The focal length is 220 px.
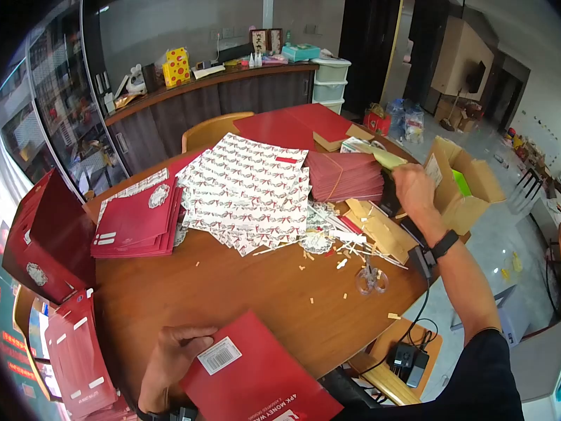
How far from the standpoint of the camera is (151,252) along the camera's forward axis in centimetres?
37.9

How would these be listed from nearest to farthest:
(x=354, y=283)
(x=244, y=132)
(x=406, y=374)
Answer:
(x=354, y=283) → (x=406, y=374) → (x=244, y=132)

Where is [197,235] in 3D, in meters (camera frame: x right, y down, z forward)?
(-0.186, 0.054, 0.453)

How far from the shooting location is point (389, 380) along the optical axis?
340 millimetres

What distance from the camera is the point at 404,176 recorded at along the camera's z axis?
37.9 cm

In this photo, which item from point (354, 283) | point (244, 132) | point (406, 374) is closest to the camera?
point (354, 283)

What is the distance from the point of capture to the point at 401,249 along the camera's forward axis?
413 mm

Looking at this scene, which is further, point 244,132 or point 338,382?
point 244,132

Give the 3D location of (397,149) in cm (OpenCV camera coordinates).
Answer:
(41.2, -22.3, 66.4)

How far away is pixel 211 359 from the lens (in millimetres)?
274

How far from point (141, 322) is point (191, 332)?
0.155 meters

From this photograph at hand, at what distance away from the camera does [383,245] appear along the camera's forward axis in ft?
1.391

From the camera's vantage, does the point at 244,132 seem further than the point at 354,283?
Yes

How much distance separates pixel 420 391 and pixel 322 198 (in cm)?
69.9

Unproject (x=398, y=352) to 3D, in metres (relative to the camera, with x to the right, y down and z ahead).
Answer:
(0.358, 0.443, 0.485)

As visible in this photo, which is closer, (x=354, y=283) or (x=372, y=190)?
(x=354, y=283)

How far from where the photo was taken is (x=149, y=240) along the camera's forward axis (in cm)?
38.6

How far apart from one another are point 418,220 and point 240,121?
1942 mm

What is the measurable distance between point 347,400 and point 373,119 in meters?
2.238

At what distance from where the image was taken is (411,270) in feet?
1.261

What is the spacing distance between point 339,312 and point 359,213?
9.34 inches

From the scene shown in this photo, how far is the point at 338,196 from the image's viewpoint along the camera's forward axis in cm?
49.1

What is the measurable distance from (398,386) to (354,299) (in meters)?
0.294
